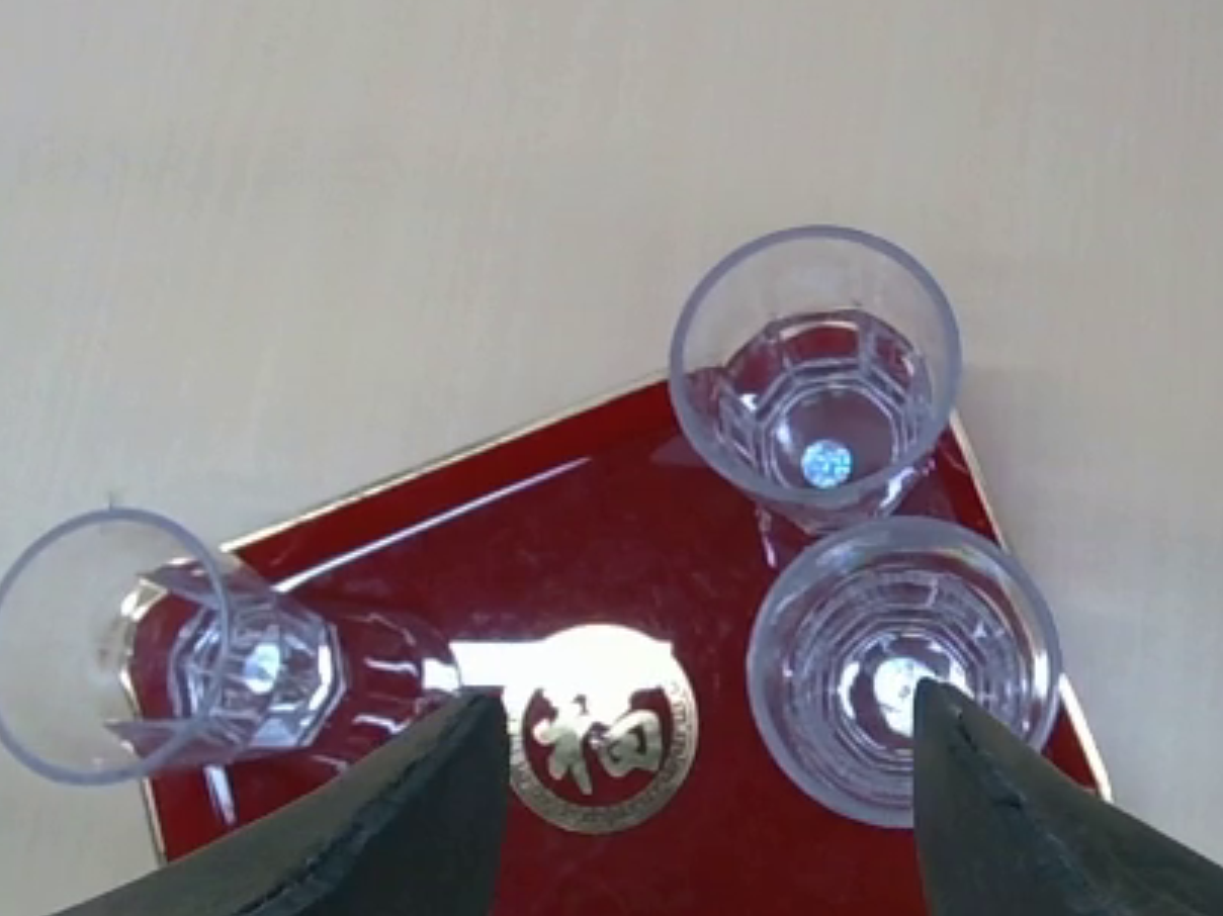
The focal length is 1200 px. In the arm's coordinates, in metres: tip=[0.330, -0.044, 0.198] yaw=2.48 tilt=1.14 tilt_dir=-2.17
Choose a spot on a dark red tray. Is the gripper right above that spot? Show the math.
Dark red tray: pixel (726, 902)
Spot straight below the gripper: (823, 802)
Error right in the picture ≈ -0.026 m
Error up in the picture ≈ -0.025 m
Picture right, in the arm's axes = (cos(yaw), sin(yaw)) = (cos(2.48), sin(2.48)) = (-0.789, 0.614)
Picture up, in the arm's axes = (-sin(yaw), cos(yaw)) = (-0.614, -0.789)
Move = error right × picture right + error up × picture up = -0.026 × (-0.789, 0.614) + (-0.025) × (-0.614, -0.789) = (0.036, 0.004) m
Goal = tip + move = (0.330, -0.044) + (0.036, 0.004) = (0.366, -0.040) m
Distance to move = √(0.036² + 0.004²) = 0.036 m
Lined up (within 0.02 m)? 0.036 ≥ 0.02, so no
